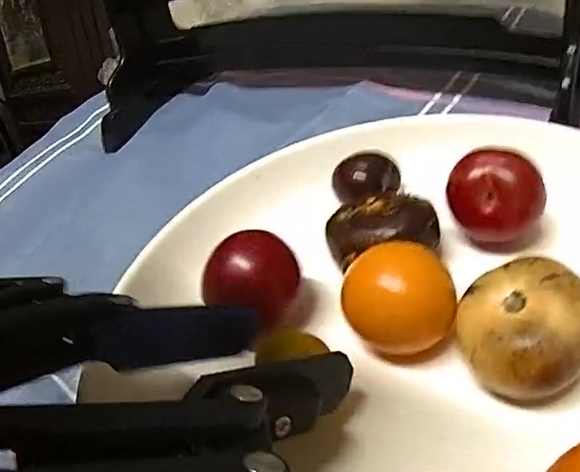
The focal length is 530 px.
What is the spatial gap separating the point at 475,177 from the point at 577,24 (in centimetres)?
13.9

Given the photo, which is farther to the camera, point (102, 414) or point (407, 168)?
point (407, 168)

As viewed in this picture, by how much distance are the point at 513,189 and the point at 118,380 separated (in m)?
0.161

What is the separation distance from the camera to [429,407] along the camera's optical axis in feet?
0.518

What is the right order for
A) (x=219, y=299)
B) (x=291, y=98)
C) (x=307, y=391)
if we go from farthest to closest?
(x=291, y=98), (x=219, y=299), (x=307, y=391)

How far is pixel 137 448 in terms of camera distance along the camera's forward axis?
80mm

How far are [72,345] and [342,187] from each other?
0.468 feet

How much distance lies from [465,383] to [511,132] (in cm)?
13.0

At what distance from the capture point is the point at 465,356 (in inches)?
6.08

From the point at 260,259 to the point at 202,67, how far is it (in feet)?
0.972

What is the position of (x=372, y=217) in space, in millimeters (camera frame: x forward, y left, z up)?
(201, -31, 7)

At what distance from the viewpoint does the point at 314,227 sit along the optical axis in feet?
0.781

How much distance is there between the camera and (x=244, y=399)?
10.3cm

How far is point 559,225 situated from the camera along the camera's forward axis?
201 mm

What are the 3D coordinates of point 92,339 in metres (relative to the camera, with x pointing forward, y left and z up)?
(0.132, 0.054, -0.024)

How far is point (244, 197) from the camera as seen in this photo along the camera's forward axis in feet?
0.800

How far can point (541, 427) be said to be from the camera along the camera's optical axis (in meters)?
0.139

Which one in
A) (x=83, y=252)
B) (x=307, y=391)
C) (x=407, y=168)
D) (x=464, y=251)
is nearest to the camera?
(x=307, y=391)

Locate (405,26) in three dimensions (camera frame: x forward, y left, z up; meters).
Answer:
(0.321, -0.066, 0.139)

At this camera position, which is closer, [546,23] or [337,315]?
[337,315]

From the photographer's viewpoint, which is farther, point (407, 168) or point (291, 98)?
point (291, 98)

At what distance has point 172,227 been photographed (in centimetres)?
22.6

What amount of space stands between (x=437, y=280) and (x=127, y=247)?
179 mm
